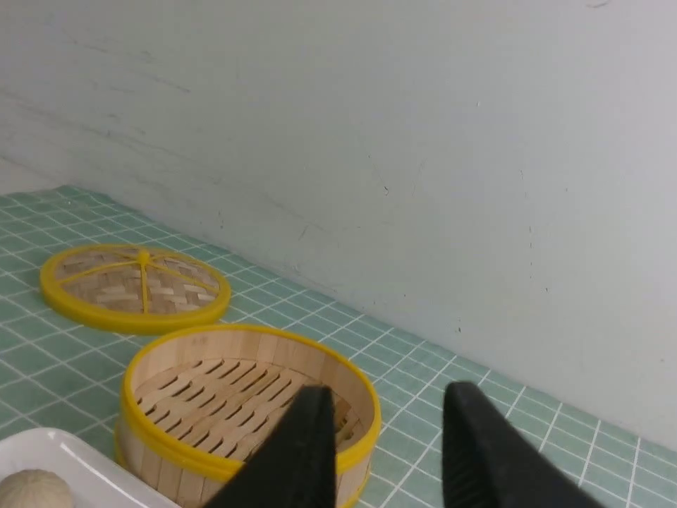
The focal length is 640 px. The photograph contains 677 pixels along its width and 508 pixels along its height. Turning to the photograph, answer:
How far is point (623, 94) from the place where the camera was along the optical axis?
0.704m

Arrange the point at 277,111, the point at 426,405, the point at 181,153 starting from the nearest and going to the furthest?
the point at 426,405 → the point at 277,111 → the point at 181,153

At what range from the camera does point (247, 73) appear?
95.2cm

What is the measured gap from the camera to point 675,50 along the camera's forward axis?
0.670m

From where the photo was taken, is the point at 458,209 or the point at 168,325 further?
the point at 458,209

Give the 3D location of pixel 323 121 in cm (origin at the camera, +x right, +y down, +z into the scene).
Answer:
(-2.1, -18.7, 90.4)

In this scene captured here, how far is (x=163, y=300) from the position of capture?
774mm

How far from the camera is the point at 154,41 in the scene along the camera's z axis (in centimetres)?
102.8

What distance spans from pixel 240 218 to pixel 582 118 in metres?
0.530

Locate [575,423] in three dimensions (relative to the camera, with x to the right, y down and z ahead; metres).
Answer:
(0.287, 0.205, 0.763)

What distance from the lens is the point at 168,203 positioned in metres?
1.083

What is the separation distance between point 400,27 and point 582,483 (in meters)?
0.578

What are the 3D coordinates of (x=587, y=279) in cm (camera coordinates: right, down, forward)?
(30.2, 3.0, 76.6)

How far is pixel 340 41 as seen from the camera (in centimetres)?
86.5

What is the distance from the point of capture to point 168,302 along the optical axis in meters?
0.774

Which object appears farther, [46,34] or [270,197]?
[46,34]

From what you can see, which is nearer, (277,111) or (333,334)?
(333,334)

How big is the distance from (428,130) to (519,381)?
1.150ft

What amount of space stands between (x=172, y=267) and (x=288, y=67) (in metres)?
0.325

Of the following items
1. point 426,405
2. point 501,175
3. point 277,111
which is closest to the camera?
point 426,405

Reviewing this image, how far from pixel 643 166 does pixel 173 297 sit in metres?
0.567

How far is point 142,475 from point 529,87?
1.917ft

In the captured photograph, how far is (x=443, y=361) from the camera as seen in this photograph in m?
0.842
